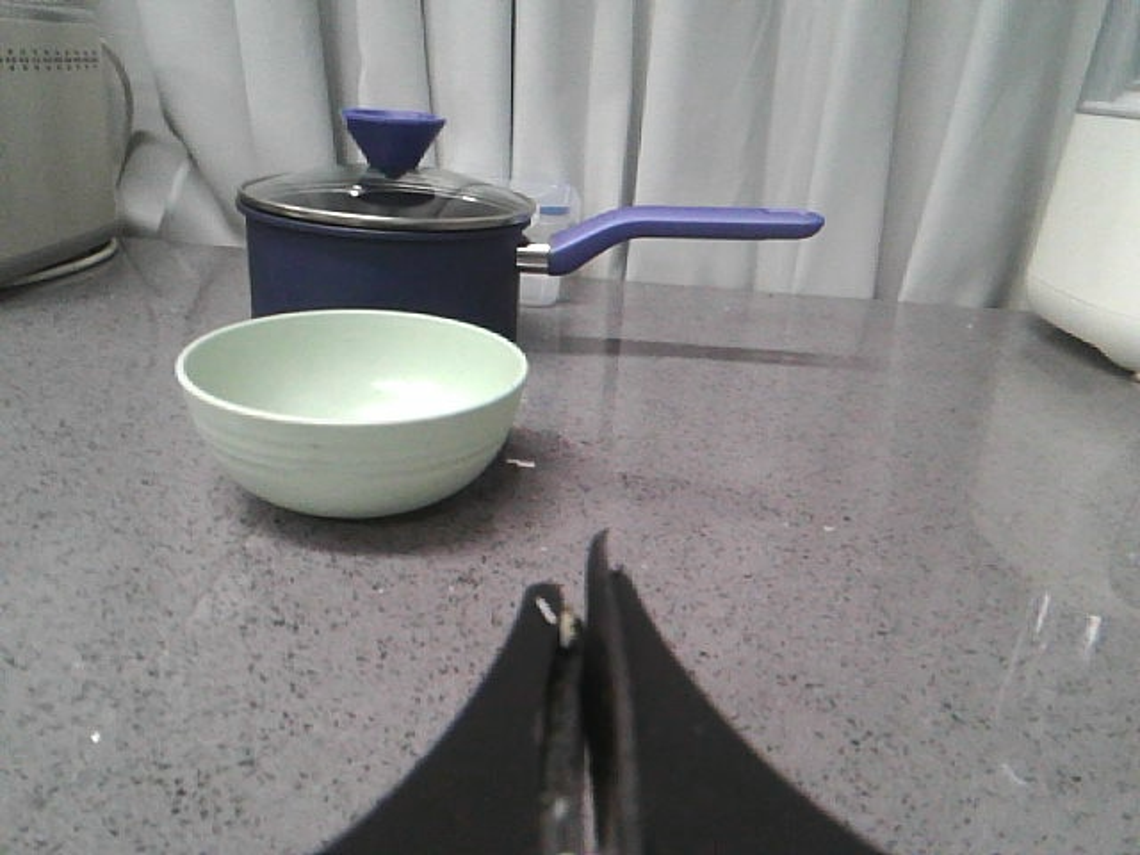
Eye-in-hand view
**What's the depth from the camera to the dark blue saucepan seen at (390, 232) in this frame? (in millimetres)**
Around 445 millimetres.

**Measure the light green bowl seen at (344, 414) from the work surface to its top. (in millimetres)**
Its top is 56 millimetres up.

